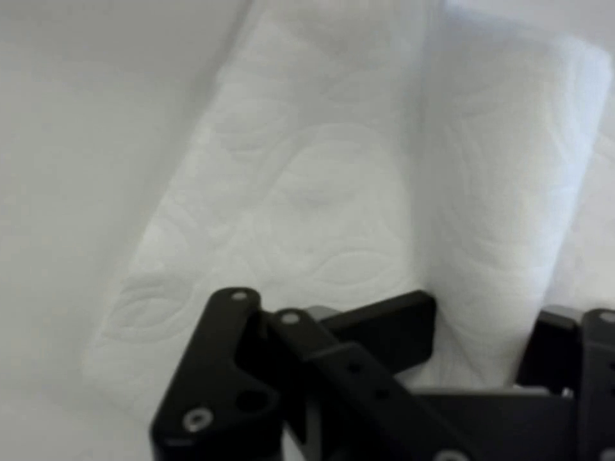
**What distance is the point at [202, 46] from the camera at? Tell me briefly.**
6.1 inches, roughly.

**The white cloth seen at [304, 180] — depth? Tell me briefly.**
It's roughly 6.3 inches from the lens.

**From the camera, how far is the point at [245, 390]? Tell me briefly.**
3.6 inches.

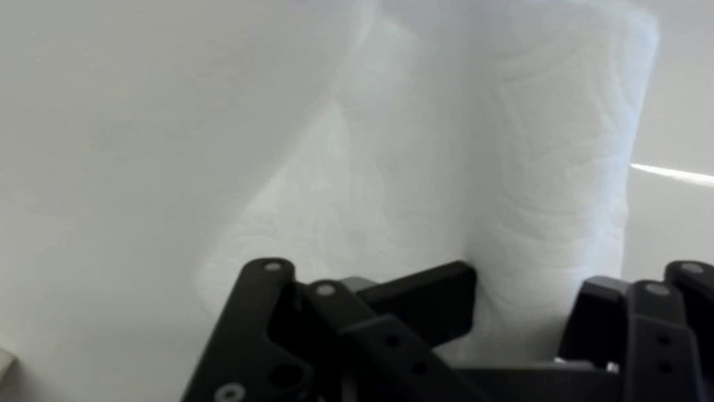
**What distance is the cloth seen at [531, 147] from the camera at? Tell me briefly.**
5.4 inches, roughly.

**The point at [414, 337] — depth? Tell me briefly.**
It's roughly 3.6 inches from the lens.

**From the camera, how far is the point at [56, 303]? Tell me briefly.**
8.5 inches.

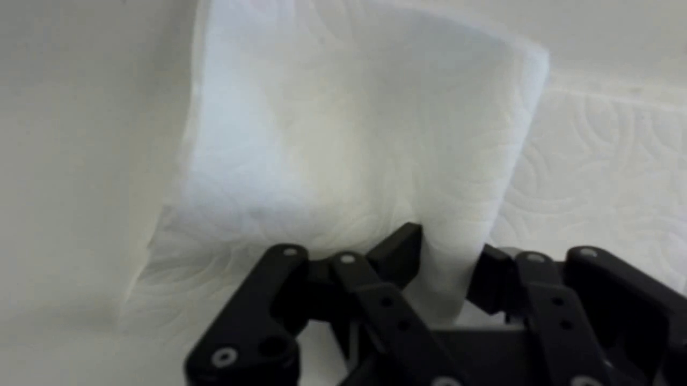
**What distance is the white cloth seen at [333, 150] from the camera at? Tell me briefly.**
6.0 inches, roughly.

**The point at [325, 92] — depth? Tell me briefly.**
It's roughly 5.8 inches from the lens.

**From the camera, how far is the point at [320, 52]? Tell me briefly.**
5.7 inches.

